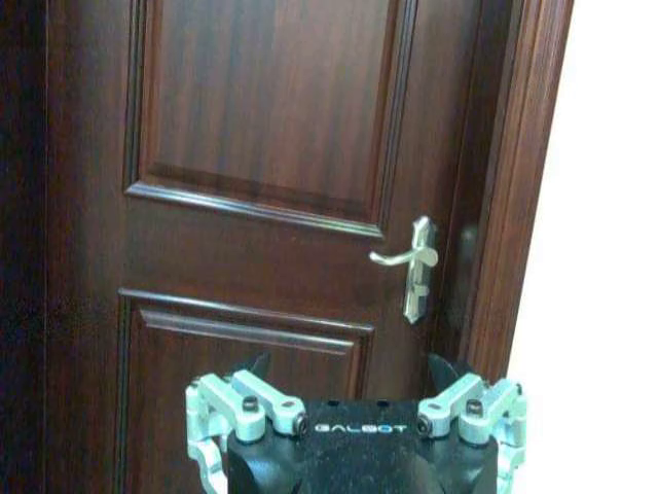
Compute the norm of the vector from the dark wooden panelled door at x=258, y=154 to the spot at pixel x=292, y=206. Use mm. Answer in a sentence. Between the dark wooden panelled door at x=258, y=154 and the spot at pixel x=292, y=206, the distance is 89 mm.
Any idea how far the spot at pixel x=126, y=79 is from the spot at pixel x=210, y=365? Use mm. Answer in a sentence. The estimated distance from the spot at pixel x=210, y=365 to the spot at pixel x=126, y=79 is 394 mm.
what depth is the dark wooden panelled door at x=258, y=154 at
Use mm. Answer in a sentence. The distance between the lens and the dark wooden panelled door at x=258, y=154 is 585 mm.
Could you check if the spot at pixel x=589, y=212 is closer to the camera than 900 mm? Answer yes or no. Yes
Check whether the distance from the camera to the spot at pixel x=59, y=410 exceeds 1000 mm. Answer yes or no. No
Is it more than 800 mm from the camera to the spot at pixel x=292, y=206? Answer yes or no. No
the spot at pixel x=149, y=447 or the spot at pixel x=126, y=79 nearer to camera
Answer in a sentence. Measured from the camera, the closer of the spot at pixel x=149, y=447 and the spot at pixel x=126, y=79 is the spot at pixel x=126, y=79.
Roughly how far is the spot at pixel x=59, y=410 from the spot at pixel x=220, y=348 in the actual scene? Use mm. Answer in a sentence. The 3D distance between the spot at pixel x=59, y=410 and the spot at pixel x=220, y=348 comes to 308 mm.
